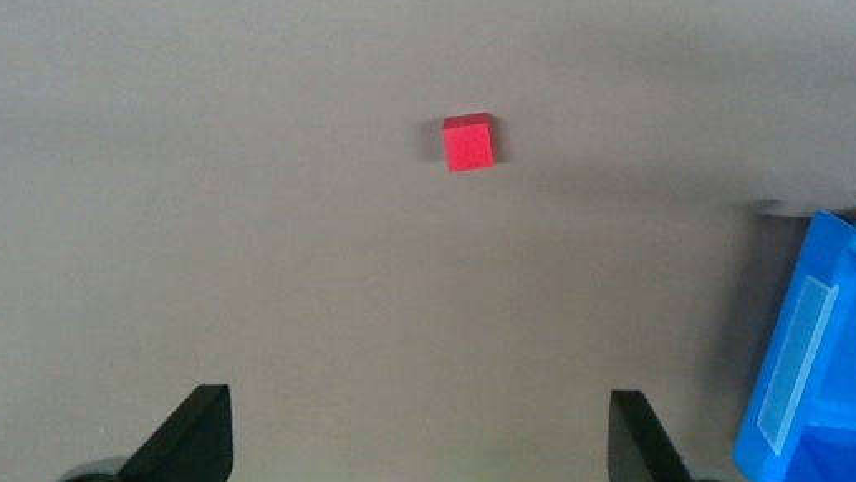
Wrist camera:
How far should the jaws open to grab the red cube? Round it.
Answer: 4 centimeters.
